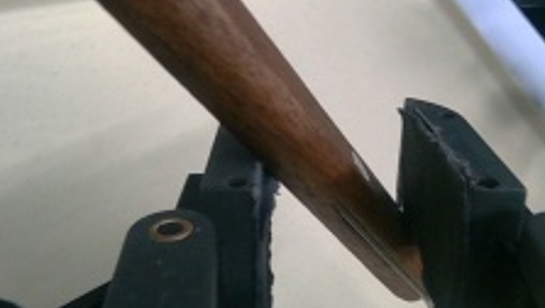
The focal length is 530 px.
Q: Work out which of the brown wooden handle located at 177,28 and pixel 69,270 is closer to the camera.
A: The brown wooden handle located at 177,28
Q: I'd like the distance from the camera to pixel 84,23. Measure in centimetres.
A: 15.0 cm
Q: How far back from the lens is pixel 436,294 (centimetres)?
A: 8.7 cm
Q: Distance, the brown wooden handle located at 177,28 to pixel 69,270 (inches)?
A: 2.9 in
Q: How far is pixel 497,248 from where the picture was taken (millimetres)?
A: 74 mm
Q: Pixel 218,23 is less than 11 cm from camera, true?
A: Yep
